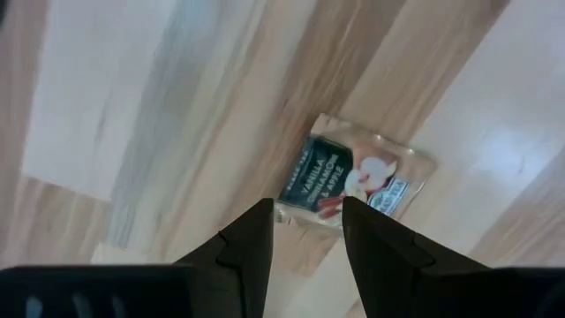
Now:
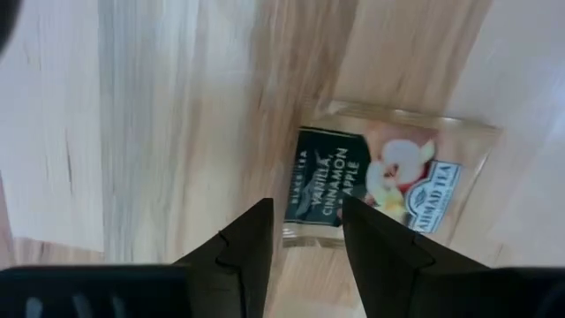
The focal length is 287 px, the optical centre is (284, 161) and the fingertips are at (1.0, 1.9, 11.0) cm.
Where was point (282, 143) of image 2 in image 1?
[291, 142]
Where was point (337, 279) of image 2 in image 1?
[302, 252]
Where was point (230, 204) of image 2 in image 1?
[238, 179]
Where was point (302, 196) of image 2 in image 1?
[295, 184]
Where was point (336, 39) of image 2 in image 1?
[350, 78]
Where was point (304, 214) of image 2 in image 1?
[293, 198]
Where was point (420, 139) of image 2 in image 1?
[388, 160]
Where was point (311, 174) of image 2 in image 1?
[307, 169]
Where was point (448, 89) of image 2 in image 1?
[415, 128]
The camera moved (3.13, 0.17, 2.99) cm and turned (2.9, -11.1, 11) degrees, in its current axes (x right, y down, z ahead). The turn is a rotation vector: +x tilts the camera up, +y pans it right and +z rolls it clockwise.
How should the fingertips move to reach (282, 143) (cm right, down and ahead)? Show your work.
Same point in image 1: (291, 142)
Lens distortion: small
With the camera's turn undone = (291, 142) rotated by (-2.9, 11.1, -11) degrees = (345, 150)
Disparity in x = 345 - 282 = 63 px
Pixels from centre = 345 - 284 = 61 px
Depth = (focal length × move right - pixels from centre × move ahead) / disparity = (287 × 3.13 - 61 × 2.99) / 63 = (898.31 - 182.39) / 63 = 715.92 / 63 = 11.4 cm
Right of the camera = (x - centre x) × depth / focal length = (282 - 284) × 11.4 / 287 = -0.1 cm
Down from the camera = (y - centre y) × depth / focal length = (143 - 161) × 11.4 / 287 = -0.7 cm
From the fingertips = (right, down, depth) - fingertips = (-0.1, -0.7, 11.4) - (1.0, 1.9, 11.0) = (-1.1, -2.6, 0.4) cm
Between the fingers? no
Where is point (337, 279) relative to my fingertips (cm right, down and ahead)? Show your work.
Same point in image 1: (302, 252)
Lens distortion: small
With the camera's turn undone = (302, 252) rotated by (-2.9, 11.1, -11) degrees = (380, 261)
Disparity in x = 380 - 337 = 43 px
Pixels from centre = 380 - 284 = 96 px
Depth = (focal length × move right - pixels from centre × move ahead) / disparity = (287 × 3.13 - 96 × 2.99) / 43 = (898.31 - 287.04) / 43 = 611.27 / 43 = 14.2 cm
Right of the camera = (x - centre x) × depth / focal length = (337 - 284) × 14.2 / 287 = 2.6 cm
Down from the camera = (y - centre y) × depth / focal length = (279 - 161) × 14.2 / 287 = 5.8 cm
From the fingertips = (right, down, depth) - fingertips = (2.6, 5.8, 14.2) - (1.0, 1.9, 11.0) = (1.6, 3.9, 3.2) cm
Between the fingers? no
